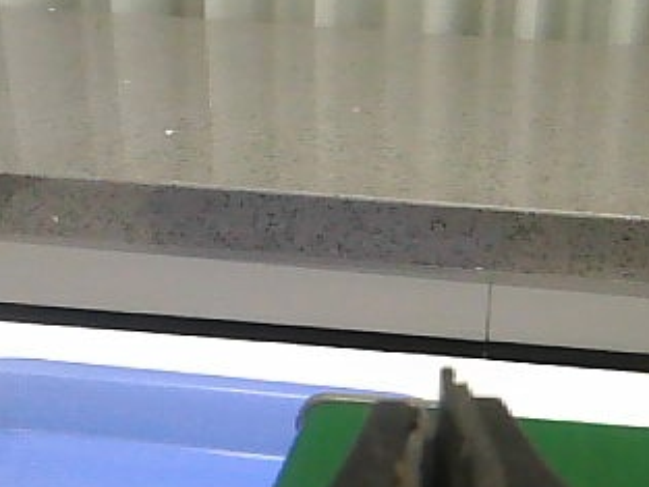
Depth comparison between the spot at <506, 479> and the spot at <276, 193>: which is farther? the spot at <276, 193>
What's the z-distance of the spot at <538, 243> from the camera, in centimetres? roughly 56.9 cm
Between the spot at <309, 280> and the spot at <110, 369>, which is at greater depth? the spot at <309, 280>
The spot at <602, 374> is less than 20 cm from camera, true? no
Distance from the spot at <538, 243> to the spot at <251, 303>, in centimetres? roughly 17.8 cm
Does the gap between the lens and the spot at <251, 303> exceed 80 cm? no
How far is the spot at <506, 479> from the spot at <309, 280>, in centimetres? roughly 52.2 cm
